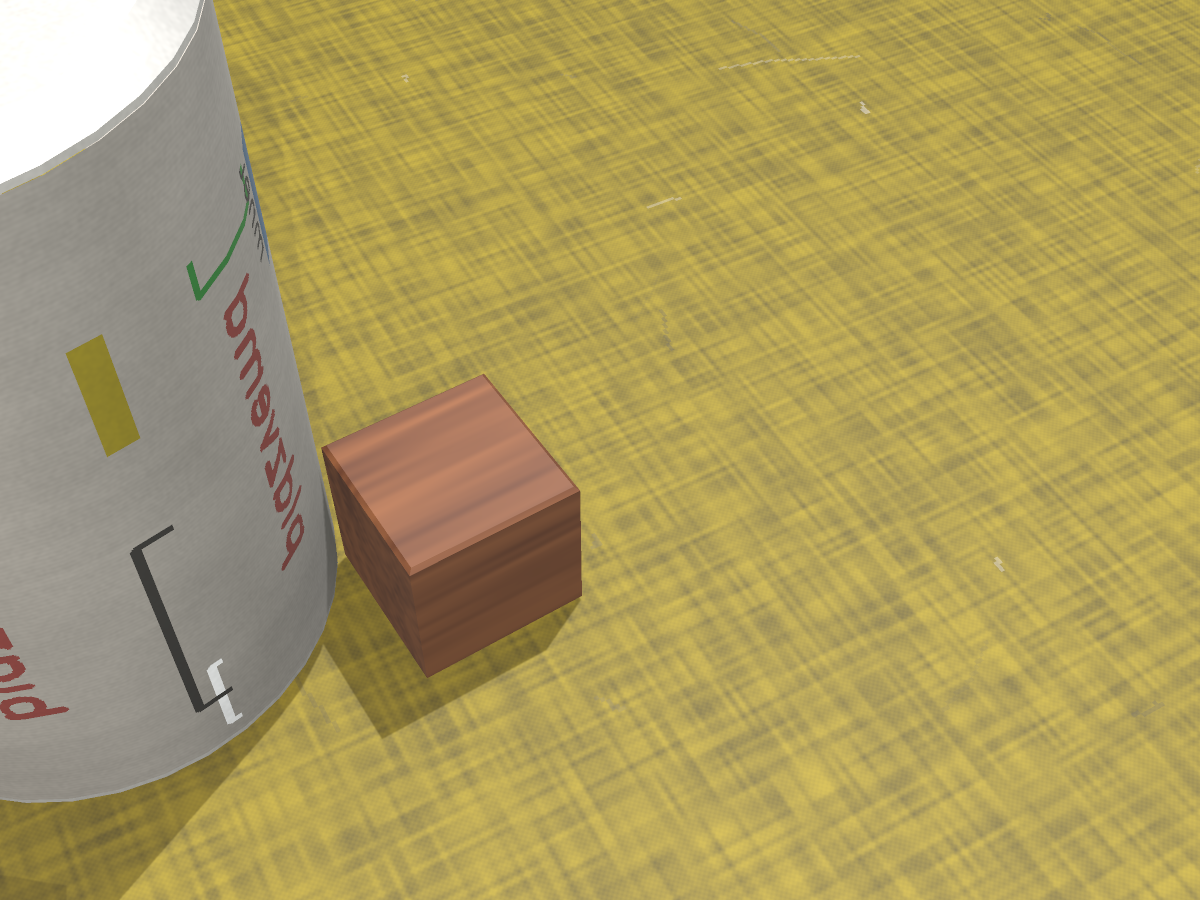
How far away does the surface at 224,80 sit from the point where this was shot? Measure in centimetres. 15.9 centimetres
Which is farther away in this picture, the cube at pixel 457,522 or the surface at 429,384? the surface at 429,384
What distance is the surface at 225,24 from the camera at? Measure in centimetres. 33.4 centimetres
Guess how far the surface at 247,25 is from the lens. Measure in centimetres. 33.3 centimetres
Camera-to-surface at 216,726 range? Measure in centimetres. 20.3 centimetres
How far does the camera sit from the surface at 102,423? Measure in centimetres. 15.5 centimetres
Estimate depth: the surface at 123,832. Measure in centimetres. 20.3 centimetres
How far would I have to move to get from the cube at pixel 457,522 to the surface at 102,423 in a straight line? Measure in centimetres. 6.0 centimetres
